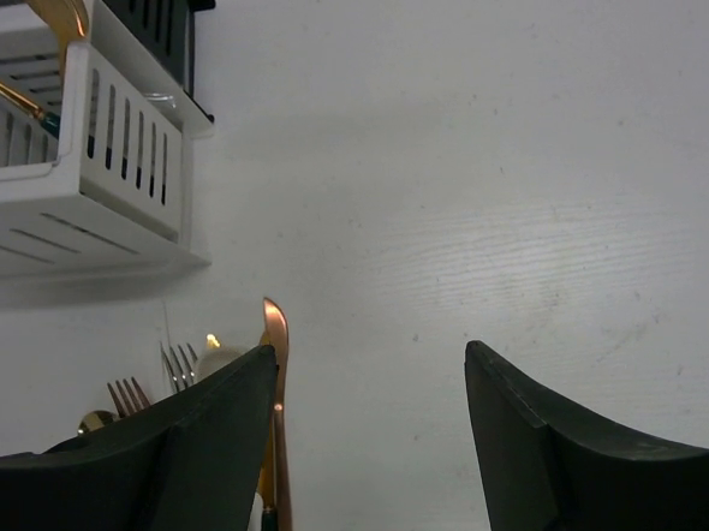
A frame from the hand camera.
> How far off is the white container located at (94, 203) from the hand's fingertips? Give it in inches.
~6.5 in.
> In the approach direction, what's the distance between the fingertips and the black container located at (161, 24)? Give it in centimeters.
~25.4 cm.
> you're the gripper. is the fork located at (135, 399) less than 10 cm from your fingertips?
Nope.
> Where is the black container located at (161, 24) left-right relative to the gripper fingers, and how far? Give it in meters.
Left: 0.142 m.
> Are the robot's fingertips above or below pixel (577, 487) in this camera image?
Above.
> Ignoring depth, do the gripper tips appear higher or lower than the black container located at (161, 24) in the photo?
Lower.
